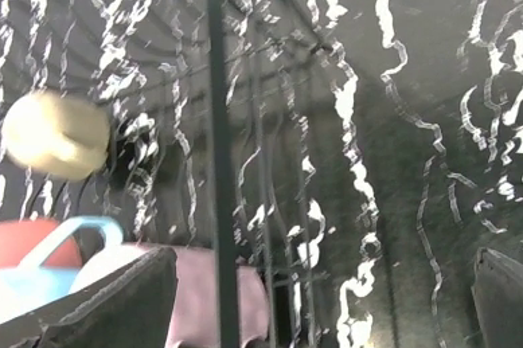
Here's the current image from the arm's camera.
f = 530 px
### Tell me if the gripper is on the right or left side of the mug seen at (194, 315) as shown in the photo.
Right.

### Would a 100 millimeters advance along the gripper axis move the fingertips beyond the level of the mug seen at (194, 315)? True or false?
True.

